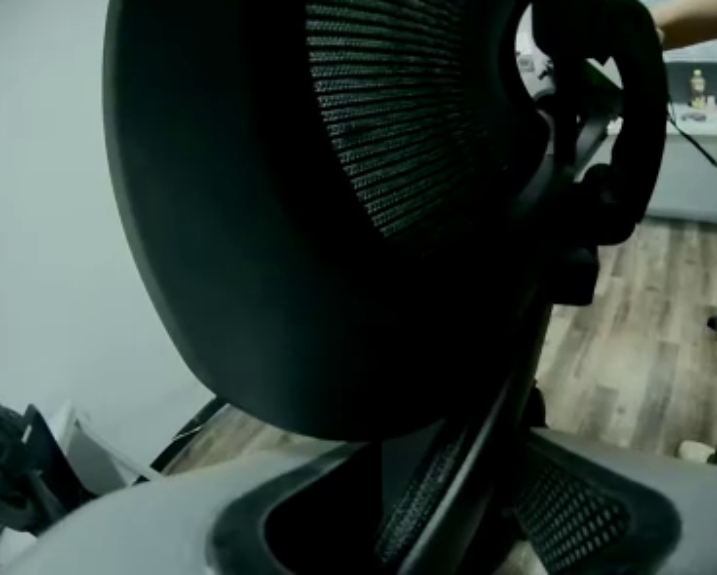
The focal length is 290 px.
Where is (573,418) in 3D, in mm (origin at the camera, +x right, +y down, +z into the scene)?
(755, 493, 820)

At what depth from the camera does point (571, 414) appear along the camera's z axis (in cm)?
83.5

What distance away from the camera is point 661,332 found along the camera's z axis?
0.821m

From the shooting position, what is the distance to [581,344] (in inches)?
40.28

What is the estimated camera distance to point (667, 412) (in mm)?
611

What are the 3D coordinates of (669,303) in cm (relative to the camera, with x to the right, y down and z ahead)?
(143.4, 7.4, 88.4)

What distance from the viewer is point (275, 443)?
1.474 metres

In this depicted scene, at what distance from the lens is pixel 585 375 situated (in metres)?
0.914

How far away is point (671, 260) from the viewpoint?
1030 mm

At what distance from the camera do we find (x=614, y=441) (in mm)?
670

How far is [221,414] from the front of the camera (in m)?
1.882

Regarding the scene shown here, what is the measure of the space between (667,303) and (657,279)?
192 mm

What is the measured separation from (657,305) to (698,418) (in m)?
0.618

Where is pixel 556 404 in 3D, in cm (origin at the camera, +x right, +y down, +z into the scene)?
(72.9, 46.1, 90.0)
